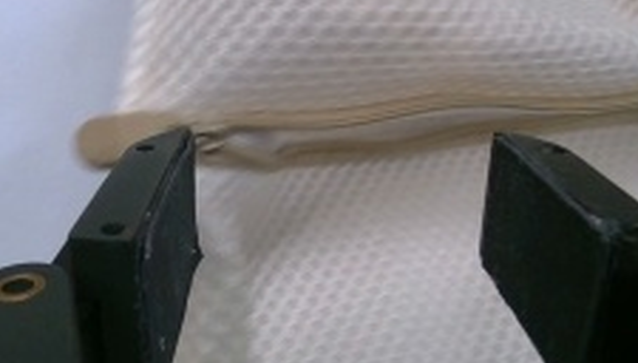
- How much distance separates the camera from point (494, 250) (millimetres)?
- 102 millimetres
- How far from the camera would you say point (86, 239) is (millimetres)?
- 71 millimetres
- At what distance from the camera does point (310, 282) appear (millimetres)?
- 145 millimetres
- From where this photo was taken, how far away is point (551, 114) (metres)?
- 0.168 metres
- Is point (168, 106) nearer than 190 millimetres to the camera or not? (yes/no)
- Yes
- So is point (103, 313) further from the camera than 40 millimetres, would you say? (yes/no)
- Yes
